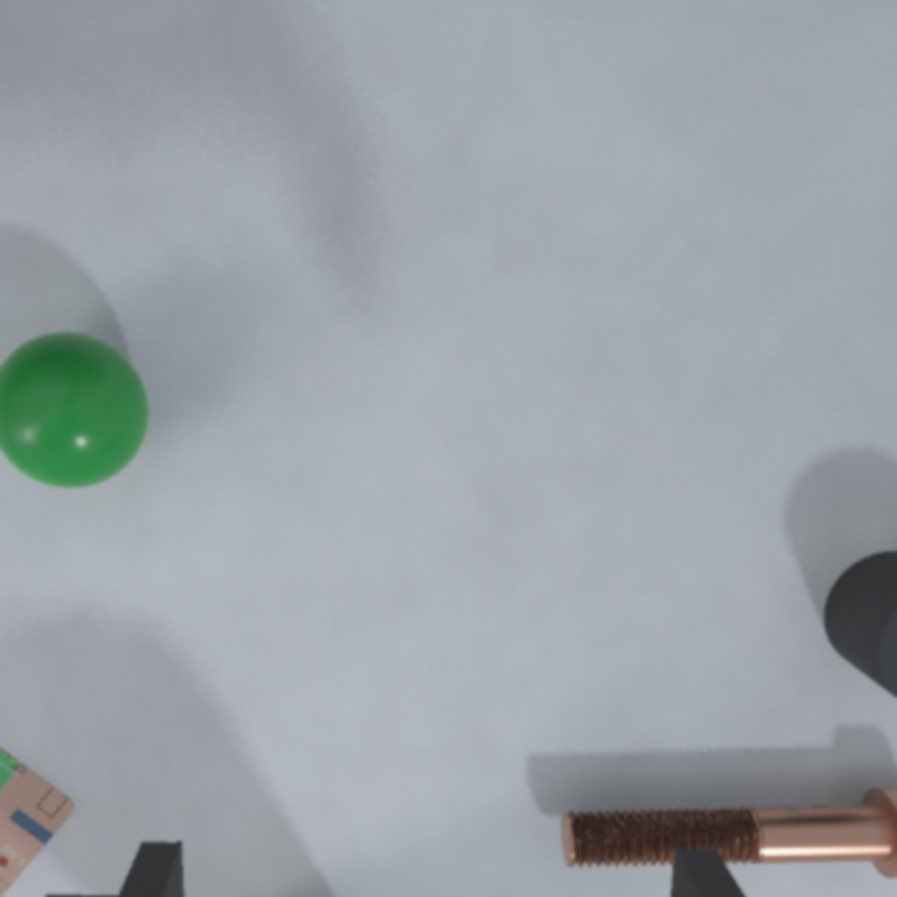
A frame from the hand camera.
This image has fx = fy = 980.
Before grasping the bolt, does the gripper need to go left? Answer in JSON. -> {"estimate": false}
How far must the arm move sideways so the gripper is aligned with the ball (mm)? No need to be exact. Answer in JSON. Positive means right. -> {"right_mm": -82}
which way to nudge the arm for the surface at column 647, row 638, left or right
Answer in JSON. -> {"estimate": "right"}
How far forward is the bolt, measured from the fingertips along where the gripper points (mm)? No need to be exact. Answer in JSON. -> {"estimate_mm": 92}
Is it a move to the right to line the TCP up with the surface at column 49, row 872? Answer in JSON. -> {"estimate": false}
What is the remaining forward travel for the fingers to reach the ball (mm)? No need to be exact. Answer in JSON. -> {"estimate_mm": 70}
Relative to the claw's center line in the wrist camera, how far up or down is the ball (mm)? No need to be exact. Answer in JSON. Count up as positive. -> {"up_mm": 76}
